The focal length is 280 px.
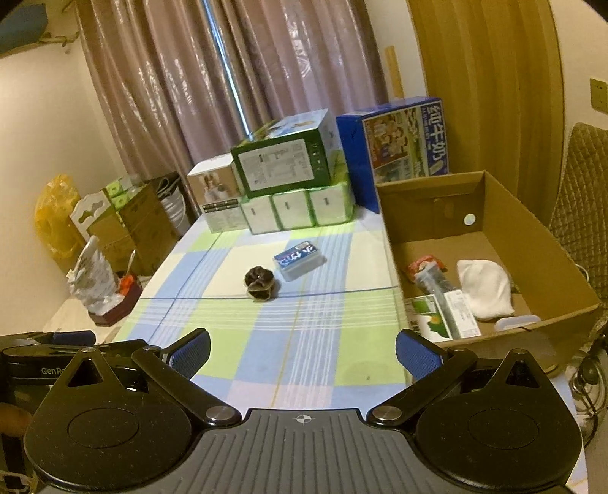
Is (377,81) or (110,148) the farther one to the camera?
(110,148)

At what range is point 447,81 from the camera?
583 millimetres

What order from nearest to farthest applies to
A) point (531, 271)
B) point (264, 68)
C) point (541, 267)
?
point (541, 267) < point (531, 271) < point (264, 68)

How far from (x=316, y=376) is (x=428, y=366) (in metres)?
0.29

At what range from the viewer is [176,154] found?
162.4cm

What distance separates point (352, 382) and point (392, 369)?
0.06 m

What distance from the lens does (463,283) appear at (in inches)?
14.68

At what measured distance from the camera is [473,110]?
61.4 centimetres

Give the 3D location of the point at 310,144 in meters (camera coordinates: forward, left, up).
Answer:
(0.551, -0.014, 0.244)

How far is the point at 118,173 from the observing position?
1.80 m

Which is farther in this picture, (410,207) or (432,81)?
(432,81)

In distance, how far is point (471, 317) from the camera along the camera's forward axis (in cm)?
30.2

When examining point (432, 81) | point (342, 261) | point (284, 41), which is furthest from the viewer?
point (284, 41)

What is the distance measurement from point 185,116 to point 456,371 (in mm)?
1866

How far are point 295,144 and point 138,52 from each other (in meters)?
1.63

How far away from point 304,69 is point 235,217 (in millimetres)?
1071

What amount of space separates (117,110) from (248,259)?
186.2cm

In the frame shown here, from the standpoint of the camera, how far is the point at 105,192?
4.580ft

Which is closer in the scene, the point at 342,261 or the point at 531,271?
the point at 531,271

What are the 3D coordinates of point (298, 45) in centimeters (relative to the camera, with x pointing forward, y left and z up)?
(117.8, 2.7, 114.7)

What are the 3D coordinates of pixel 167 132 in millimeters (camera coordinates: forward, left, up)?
(1539, 872, 835)

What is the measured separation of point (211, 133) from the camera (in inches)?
62.01

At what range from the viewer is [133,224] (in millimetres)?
1221
